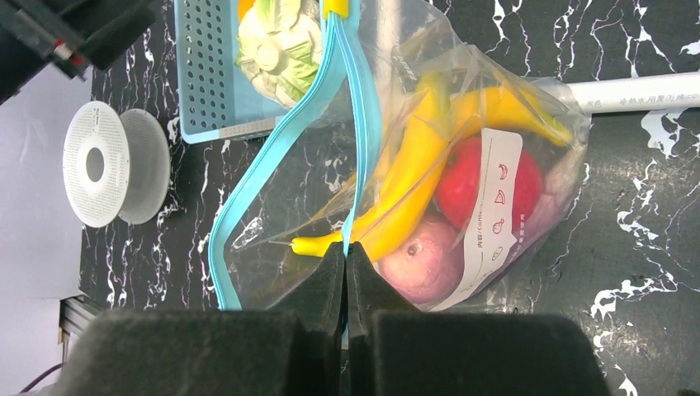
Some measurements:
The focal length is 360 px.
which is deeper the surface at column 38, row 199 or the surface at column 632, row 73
The surface at column 38, row 199.

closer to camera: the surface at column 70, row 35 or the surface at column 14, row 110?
The surface at column 70, row 35.

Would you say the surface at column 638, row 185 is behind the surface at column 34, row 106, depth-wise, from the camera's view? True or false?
False.

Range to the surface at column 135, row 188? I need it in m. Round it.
Approximately 0.60m.

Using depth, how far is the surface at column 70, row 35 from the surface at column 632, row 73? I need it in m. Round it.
Approximately 0.43m.

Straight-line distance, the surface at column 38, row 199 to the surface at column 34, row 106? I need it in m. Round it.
Approximately 0.17m.

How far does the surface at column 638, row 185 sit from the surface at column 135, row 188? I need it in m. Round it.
Approximately 0.68m.

